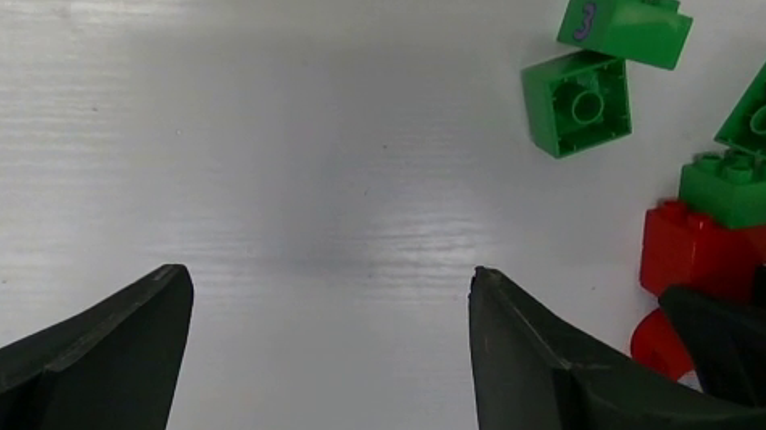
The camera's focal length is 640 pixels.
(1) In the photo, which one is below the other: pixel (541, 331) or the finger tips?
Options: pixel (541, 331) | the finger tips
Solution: pixel (541, 331)
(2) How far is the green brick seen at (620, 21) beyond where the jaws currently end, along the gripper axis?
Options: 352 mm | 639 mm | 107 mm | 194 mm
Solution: 107 mm
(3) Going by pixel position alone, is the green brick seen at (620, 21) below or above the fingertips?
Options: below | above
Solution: above
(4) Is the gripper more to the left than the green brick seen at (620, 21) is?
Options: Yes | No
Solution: Yes
